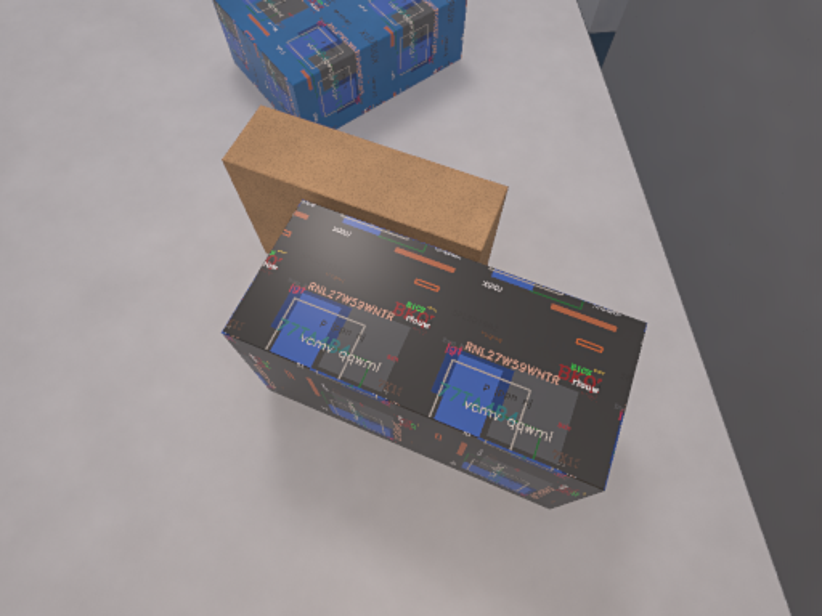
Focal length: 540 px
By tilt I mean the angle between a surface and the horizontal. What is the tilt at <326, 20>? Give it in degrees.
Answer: 0 deg
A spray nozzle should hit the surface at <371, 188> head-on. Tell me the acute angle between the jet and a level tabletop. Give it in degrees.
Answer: 90 deg
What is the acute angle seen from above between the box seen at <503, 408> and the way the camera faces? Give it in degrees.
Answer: 68 deg
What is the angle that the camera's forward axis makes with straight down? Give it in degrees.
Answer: 25 deg
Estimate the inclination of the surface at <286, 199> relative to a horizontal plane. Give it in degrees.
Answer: 90 deg
